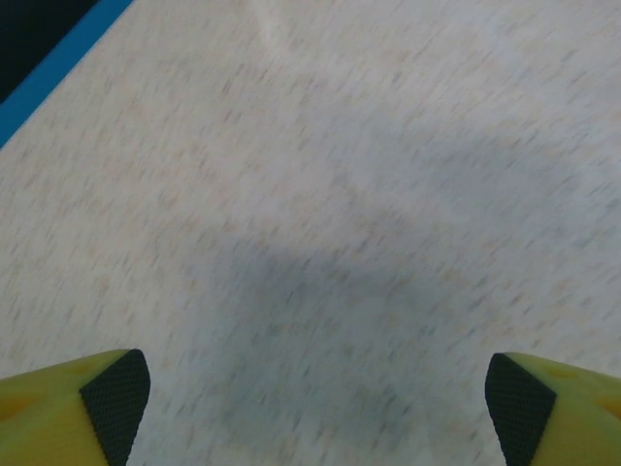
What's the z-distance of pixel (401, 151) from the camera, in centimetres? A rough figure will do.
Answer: The depth is 20 cm.
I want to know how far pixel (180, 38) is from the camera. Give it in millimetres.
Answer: Around 270 mm.
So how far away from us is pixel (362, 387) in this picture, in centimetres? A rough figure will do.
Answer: The depth is 15 cm.
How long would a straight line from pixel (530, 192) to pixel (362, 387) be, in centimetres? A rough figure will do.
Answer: Straight line: 12 cm.
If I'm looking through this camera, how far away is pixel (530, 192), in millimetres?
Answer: Pixel (530, 192) sits about 178 mm away.
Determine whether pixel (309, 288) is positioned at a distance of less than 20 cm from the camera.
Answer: Yes.
